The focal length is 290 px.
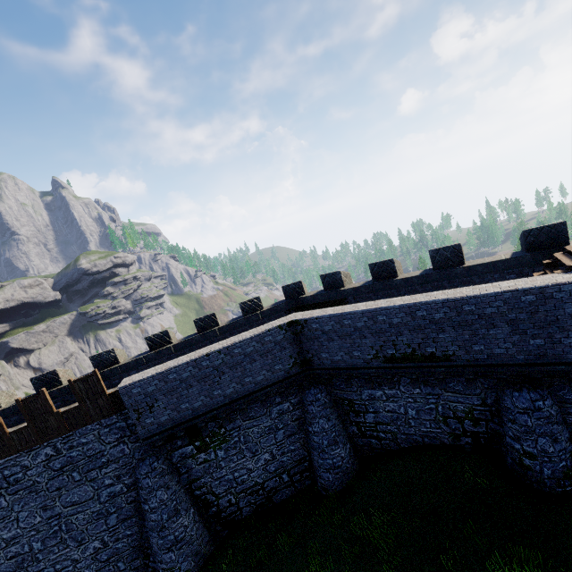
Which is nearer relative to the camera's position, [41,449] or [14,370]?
[41,449]

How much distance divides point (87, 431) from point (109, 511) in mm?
4016

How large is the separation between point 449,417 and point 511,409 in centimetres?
245

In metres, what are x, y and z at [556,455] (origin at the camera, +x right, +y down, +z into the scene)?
(8.73, 5.47, 9.23)

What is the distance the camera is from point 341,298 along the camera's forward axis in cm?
1648

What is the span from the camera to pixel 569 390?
9516mm

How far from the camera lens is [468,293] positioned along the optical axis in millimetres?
9820

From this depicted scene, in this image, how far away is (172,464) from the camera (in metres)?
13.5

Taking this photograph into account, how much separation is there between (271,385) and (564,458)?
10769mm

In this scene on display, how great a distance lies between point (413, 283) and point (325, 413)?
25.3 ft

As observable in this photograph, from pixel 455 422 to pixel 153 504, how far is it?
13423 millimetres

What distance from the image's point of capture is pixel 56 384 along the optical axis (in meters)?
15.5

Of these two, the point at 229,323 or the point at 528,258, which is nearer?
the point at 528,258

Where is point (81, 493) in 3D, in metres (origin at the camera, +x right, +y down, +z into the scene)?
(-9.09, 9.25, 12.73)

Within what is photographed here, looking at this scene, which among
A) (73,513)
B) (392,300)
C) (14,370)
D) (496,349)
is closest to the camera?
(496,349)

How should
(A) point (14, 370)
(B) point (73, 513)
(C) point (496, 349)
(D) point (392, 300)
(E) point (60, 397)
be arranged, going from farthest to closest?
1. (A) point (14, 370)
2. (E) point (60, 397)
3. (B) point (73, 513)
4. (D) point (392, 300)
5. (C) point (496, 349)

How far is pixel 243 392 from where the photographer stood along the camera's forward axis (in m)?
13.5

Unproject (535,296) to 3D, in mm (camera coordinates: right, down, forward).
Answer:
(7697, 317, 8812)

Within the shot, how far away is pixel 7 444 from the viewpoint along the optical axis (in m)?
11.9

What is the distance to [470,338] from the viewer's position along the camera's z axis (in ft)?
33.0

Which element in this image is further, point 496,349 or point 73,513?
point 73,513

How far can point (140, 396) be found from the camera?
41.0 ft

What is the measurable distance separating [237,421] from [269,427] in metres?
1.69
